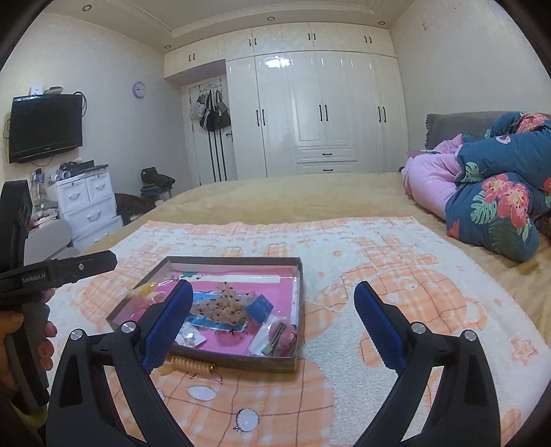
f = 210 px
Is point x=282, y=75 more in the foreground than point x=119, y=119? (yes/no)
No
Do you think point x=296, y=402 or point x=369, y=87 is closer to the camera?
Point x=296, y=402
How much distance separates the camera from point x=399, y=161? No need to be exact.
About 2.4 m
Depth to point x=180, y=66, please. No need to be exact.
About 2.2 m
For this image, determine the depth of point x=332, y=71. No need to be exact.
About 2.1 m
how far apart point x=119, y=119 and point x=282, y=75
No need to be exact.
About 2.1 m
